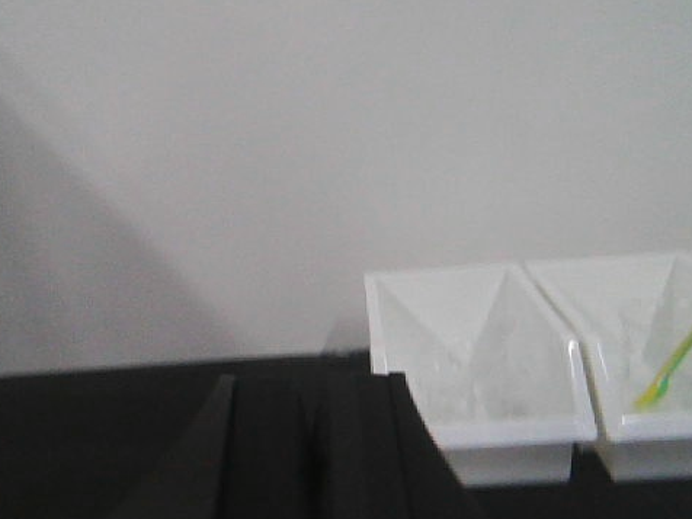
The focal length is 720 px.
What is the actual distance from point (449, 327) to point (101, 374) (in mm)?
402

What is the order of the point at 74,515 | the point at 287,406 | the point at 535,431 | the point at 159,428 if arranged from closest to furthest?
the point at 287,406
the point at 535,431
the point at 74,515
the point at 159,428

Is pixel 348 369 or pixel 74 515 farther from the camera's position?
pixel 348 369

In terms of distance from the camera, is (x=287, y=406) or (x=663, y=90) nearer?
(x=287, y=406)

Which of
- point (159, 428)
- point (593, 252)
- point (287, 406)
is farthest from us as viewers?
point (593, 252)

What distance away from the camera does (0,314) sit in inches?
31.24

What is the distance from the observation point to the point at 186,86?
0.72 m

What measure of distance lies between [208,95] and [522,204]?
1.136 feet

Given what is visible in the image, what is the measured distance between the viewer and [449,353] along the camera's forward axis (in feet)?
2.43

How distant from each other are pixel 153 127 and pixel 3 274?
239mm

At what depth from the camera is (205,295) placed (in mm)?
791

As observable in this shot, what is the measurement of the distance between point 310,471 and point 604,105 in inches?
28.16

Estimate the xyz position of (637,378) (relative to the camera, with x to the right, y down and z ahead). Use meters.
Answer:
(0.263, 0.108, 0.667)

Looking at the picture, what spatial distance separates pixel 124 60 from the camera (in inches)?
28.21

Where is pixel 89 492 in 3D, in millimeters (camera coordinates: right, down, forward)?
(-220, 200, 611)

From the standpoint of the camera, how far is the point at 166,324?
31.53 inches

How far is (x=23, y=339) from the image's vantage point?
80.3cm

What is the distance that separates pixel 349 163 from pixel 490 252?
0.18 metres

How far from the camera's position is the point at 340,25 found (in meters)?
0.71

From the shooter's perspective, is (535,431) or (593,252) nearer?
(535,431)

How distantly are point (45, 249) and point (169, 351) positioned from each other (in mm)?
177

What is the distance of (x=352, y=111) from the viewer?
73.2 cm

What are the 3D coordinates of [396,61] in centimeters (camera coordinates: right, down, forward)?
(5.0, -19.9, 71.9)
